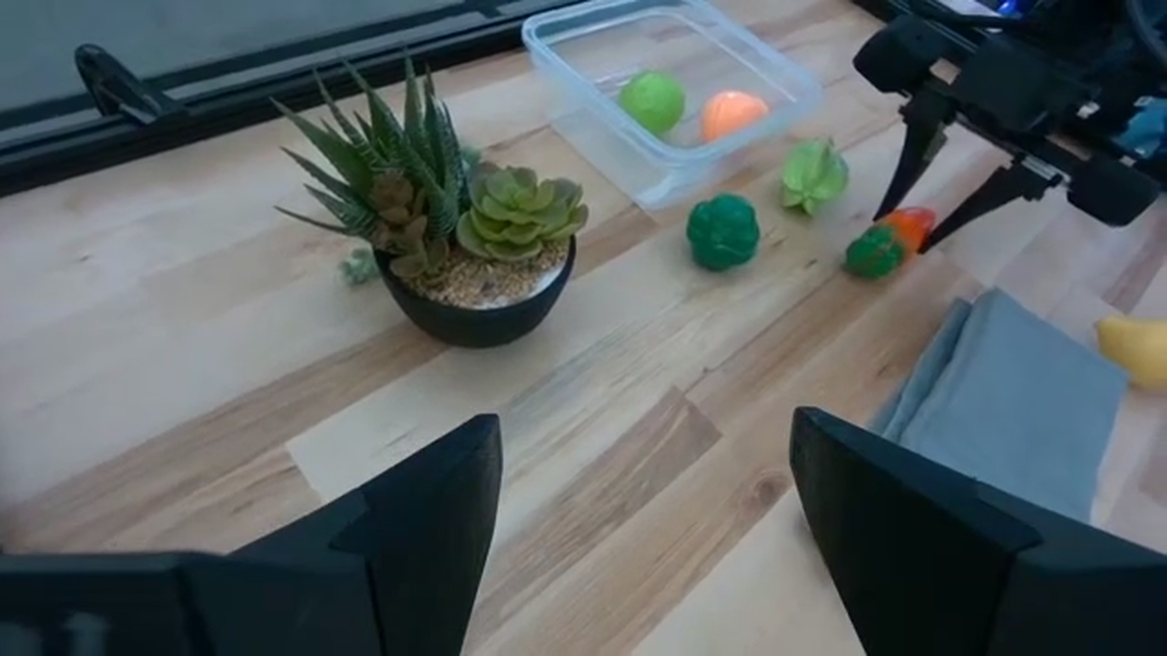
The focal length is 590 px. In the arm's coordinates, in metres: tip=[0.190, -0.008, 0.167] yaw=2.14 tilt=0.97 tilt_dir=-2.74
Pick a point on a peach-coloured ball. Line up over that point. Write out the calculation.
Peach-coloured ball: pixel (735, 108)
Where the gripper would land: (518, 610)
Error right in the image ≈ 0.131 m
Error up in the image ≈ 0.331 m
Image right, in the arm's axes = (cos(yaw), sin(yaw)) = (cos(2.14), sin(2.14)) = (-0.539, 0.842)
Image up, in the arm's axes = (-sin(yaw), cos(yaw)) = (-0.842, -0.539)
Move = error right × image right + error up × image up = 0.131 × (-0.539, 0.842) + 0.331 × (-0.842, -0.539) = (-0.349, -0.068) m
New position = tip + move = (0.190, -0.008) + (-0.349, -0.068) = (-0.159, -0.076) m
Length of the move = √((-0.349)² + (-0.068)²) = 0.356 m
Lined up to begin with (within 0.02 m)? 0.356 ≥ 0.02, so no
